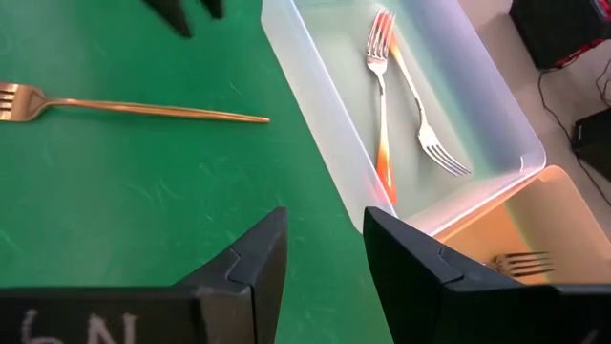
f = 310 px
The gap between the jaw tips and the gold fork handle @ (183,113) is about 18.2 cm.
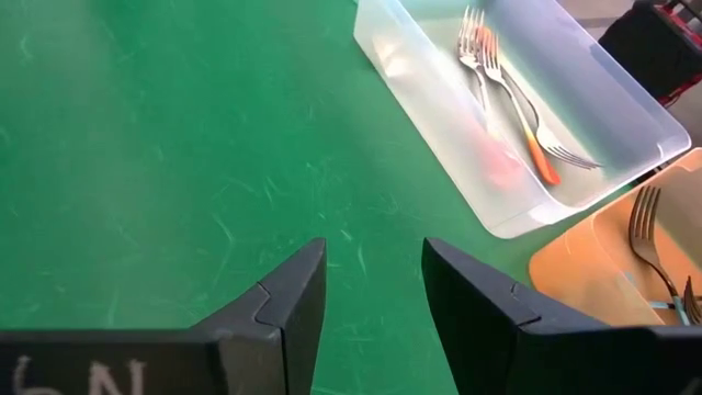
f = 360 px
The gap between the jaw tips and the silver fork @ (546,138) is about 29.1 cm.
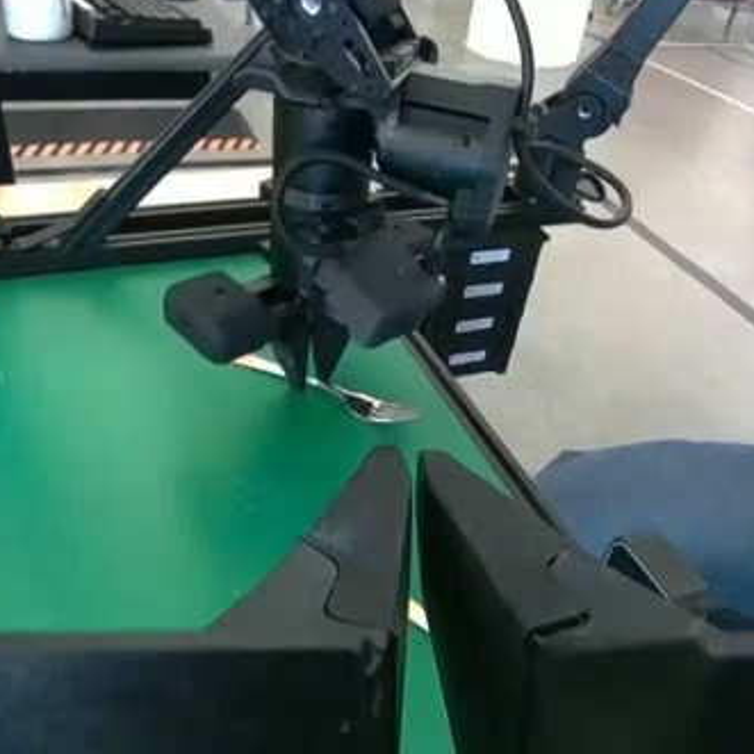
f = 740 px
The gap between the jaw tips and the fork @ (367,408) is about 38.8 cm.
